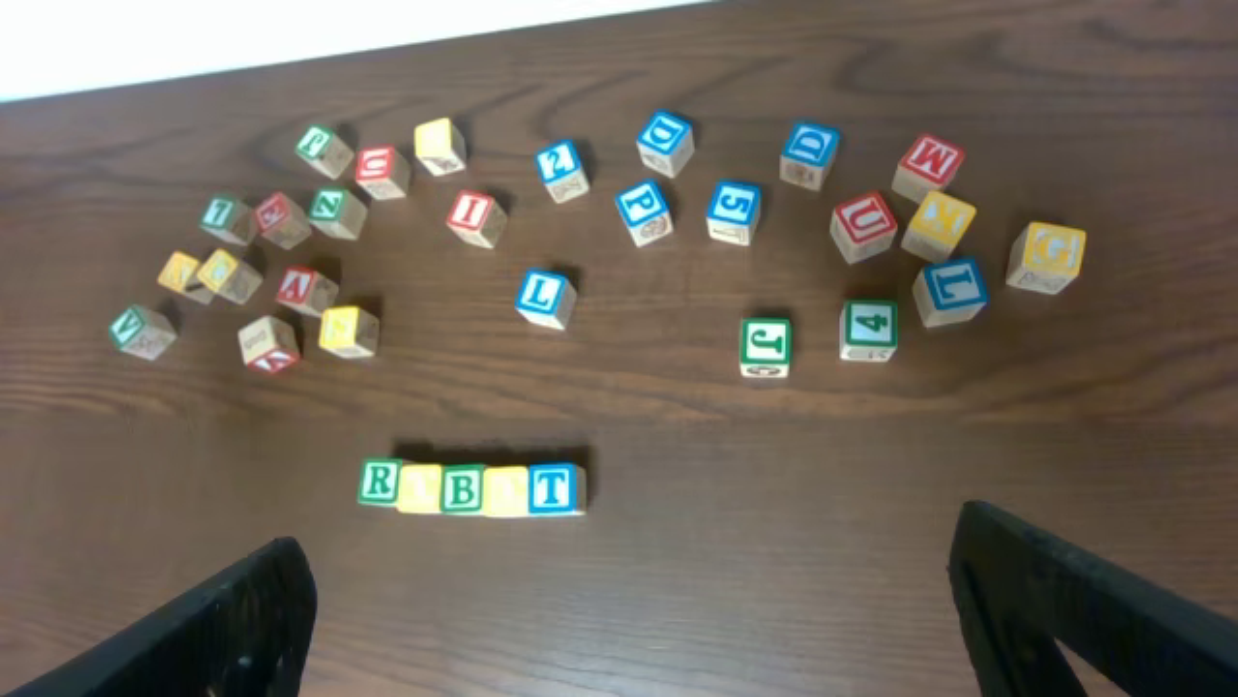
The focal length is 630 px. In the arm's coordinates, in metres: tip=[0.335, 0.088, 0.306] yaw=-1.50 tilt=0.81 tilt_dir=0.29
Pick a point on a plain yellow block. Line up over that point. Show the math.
Plain yellow block: at (505, 481)
Going straight down, the gripper lands at: (727, 582)
Error right in the image ≈ -0.135 m
Error up in the image ≈ 0.059 m
Image right, in the arm's axes = (cos(yaw), sin(yaw)) = (cos(-1.50), sin(-1.50)) = (0.071, -0.997)
Image up, in the arm's axes = (-sin(yaw), cos(yaw)) = (0.997, 0.071)
Move = error right · image right + error up · image up = -0.135 · (0.071, -0.997) + 0.059 · (0.997, 0.071) = (0.049, 0.139) m
Target = tip + move = (0.335, 0.088) + (0.049, 0.139) = (0.384, 0.227) m
Length of the move = √(0.049² + 0.139²) = 0.147 m
Lined up before moving (within 0.02 m)? 0.147 ≥ 0.02, so no
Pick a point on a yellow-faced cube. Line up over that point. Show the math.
Yellow-faced cube: at (939, 223)
Going straight down, the gripper lands at: (727, 582)
Error right in the image ≈ 0.143 m
Error up in the image ≈ 0.208 m
Image right, in the arm's axes = (cos(yaw), sin(yaw)) = (cos(-1.50), sin(-1.50)) = (0.071, -0.997)
Image up, in the arm's axes = (-sin(yaw), cos(yaw)) = (0.997, 0.071)
Move = error right · image right + error up · image up = 0.143 · (0.071, -0.997) + 0.208 · (0.997, 0.071) = (0.218, -0.128) m
Target = tip + move = (0.335, 0.088) + (0.218, -0.128) = (0.553, -0.040) m
Length of the move = √(0.218² + (-0.128)²) = 0.253 m
Lined up before moving (within 0.02 m)? 0.253 ≥ 0.02, so no
